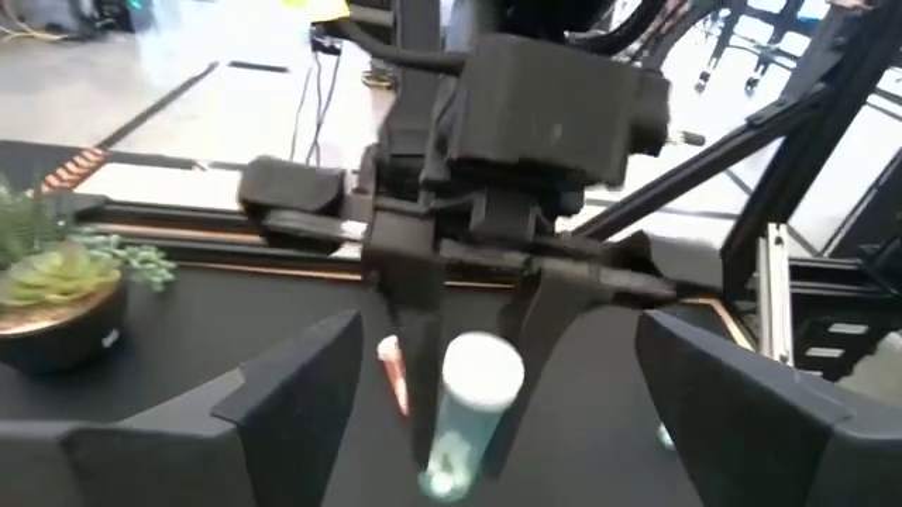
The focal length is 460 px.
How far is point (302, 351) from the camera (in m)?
0.08
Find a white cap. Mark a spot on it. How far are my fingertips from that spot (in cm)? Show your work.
Where the fingertips would meet: at (496, 337), depth: about 11.0 cm
White cap: at (484, 364), depth: about 15.4 cm
Ahead = object depth - fingertip depth = 15.4 - 11.0 = 4.4 cm
Right of the fingertips: about 0.0 cm
Down from the fingertips: about 1.7 cm
Distance = sqrt(ahead^2 + right^2 + down^2) = sqrt(4.4^2 + 0.0^2 + 1.7^2) = 4.7 cm
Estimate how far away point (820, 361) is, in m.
0.57
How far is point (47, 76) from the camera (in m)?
2.67
